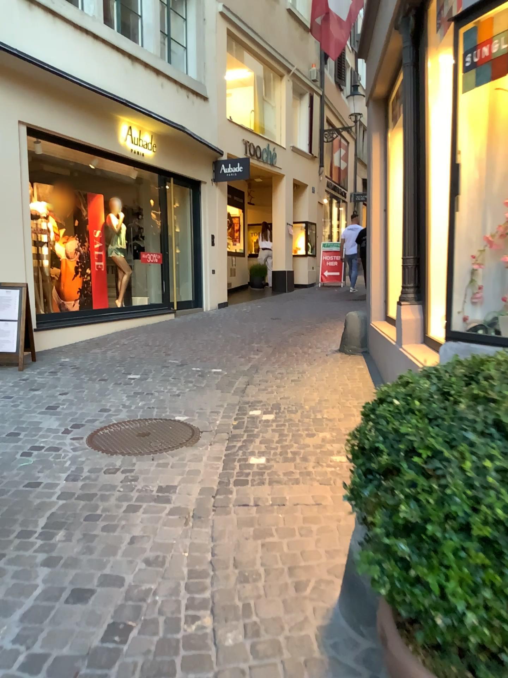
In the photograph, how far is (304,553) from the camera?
226cm

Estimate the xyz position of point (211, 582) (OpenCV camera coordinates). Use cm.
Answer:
(-15, 93, 209)

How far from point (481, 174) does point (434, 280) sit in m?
1.98

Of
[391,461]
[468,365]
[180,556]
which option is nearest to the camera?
[391,461]

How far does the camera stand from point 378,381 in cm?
490

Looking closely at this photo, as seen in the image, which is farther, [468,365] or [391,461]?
[468,365]

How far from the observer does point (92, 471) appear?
3.09 meters

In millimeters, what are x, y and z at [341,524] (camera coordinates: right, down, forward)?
(388, 847, 2477)

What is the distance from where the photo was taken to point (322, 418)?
397 centimetres

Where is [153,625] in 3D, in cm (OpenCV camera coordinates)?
(-33, 96, 185)

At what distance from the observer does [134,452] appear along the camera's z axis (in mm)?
3387

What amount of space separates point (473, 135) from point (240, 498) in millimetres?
1910

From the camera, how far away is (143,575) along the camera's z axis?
213 cm

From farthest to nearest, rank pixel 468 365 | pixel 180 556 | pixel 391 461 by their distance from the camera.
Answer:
pixel 180 556
pixel 468 365
pixel 391 461

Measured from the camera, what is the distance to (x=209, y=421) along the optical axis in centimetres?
400

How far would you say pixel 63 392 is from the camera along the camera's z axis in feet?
15.2

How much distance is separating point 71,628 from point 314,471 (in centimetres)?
156

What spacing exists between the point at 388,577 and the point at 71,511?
2.09 m

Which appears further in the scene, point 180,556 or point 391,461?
point 180,556

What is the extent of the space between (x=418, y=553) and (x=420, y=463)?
13cm

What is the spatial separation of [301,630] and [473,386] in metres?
1.16

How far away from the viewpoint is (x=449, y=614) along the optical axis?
82 centimetres
